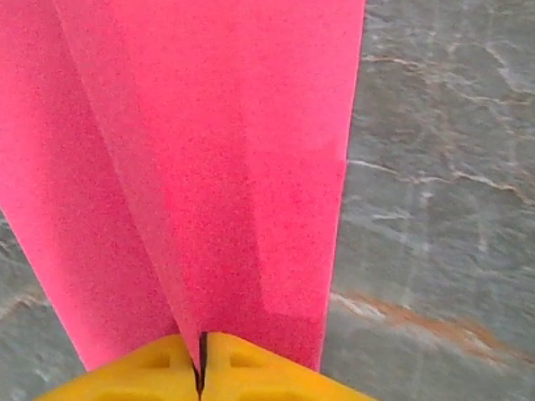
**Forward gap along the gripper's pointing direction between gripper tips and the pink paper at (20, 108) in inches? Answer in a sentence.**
In the pointing direction, the distance still to close between the jaws and the pink paper at (20, 108) is 1.8 in.

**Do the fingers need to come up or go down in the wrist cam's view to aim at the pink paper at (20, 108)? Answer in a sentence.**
To face the pink paper at (20, 108) head-on, the arm should shift in its camera frame up.

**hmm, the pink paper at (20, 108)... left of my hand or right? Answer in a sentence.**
With respect to the fingers, the pink paper at (20, 108) is located on the left.

